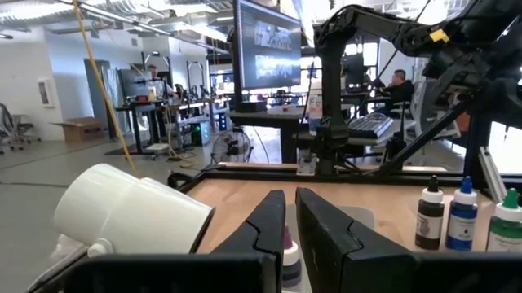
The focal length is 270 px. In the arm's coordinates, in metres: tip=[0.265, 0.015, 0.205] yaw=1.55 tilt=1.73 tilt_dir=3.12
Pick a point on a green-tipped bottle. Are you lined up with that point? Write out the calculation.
Green-tipped bottle: at (504, 235)
Spot straight below the gripper: below the picture
Gap right in the picture: about 0.304 m
Gap up in the picture: about 0.217 m
Picture right, in the arm's axes = (cos(yaw), sin(yaw)) = (cos(1.55), sin(1.55)) = (0.021, 1.000)
Picture up, in the arm's axes = (-sin(yaw), cos(yaw)) = (-1.000, 0.021)
Move = gap right * picture right + gap up * picture up = 0.304 * (0.021, 1.000) + 0.217 * (-1.000, 0.021) = (-0.211, 0.309) m
Target = tip + move = (0.265, 0.015) + (-0.211, 0.309) = (0.054, 0.324) m
Length of the move = sqrt((-0.211)^2 + 0.309^2) = 0.374 m
Lined up (within 0.02 m)? 0.374 >= 0.02, so no
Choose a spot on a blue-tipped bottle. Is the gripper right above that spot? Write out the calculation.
Blue-tipped bottle: at (462, 206)
Spot straight below the gripper: below the picture
Gap right in the picture: about 0.286 m
Gap up in the picture: about 0.271 m
Picture right, in the arm's axes = (cos(yaw), sin(yaw)) = (cos(1.55), sin(1.55)) = (0.021, 1.000)
Picture up, in the arm's axes = (-sin(yaw), cos(yaw)) = (-1.000, 0.021)
Move = gap right * picture right + gap up * picture up = 0.286 * (0.021, 1.000) + 0.271 * (-1.000, 0.021) = (-0.265, 0.292) m
Target = tip + move = (0.265, 0.015) + (-0.265, 0.292) = (0.000, 0.307) m
Length of the move = sqrt((-0.265)^2 + 0.292^2) = 0.394 m
Lined up (within 0.02 m)? 0.394 >= 0.02, so no
